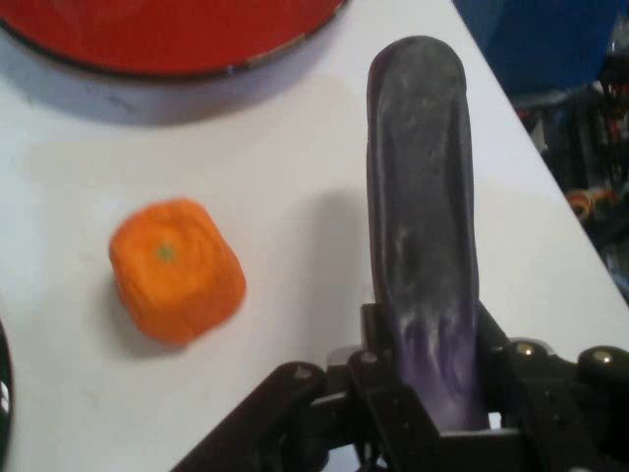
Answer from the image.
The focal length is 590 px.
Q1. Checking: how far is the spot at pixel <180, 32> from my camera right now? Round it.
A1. ~0.35 m.

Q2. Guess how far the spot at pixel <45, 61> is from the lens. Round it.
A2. ~0.36 m.

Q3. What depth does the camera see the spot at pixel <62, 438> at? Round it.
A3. ~0.26 m.

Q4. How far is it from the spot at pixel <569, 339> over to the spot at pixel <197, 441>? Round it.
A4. ~0.19 m.

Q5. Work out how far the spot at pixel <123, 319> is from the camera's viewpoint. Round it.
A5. ~0.29 m.

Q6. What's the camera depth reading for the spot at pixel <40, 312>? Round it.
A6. ~0.29 m.

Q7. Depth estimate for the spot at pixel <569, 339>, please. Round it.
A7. ~0.30 m.

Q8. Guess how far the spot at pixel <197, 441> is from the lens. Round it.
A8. ~0.27 m.

